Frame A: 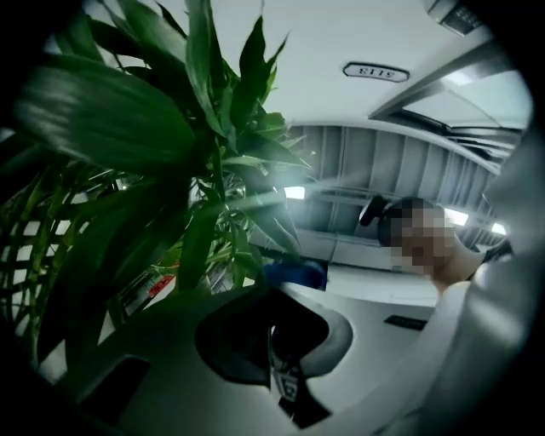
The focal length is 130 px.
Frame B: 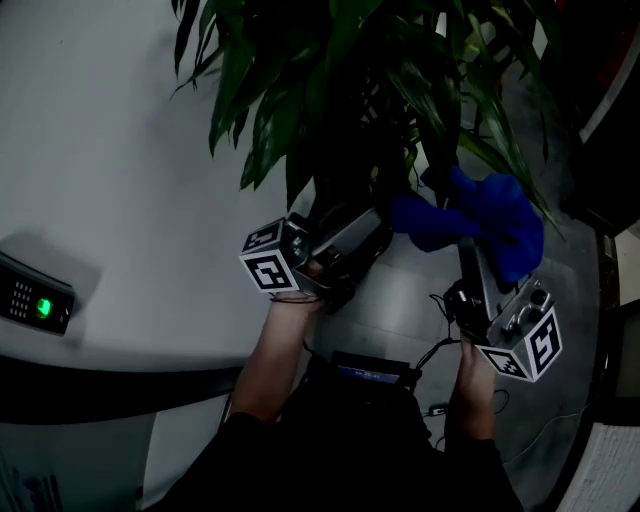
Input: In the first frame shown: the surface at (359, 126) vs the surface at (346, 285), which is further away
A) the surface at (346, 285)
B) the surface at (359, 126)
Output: A)
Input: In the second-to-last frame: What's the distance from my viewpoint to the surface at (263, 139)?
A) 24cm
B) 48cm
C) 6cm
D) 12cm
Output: A)
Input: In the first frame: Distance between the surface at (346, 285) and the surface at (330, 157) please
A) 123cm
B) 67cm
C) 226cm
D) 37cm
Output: C)
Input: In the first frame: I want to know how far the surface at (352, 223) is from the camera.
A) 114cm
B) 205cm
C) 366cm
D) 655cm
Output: B)
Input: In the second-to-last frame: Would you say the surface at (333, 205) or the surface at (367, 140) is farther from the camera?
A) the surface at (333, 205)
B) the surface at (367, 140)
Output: A)
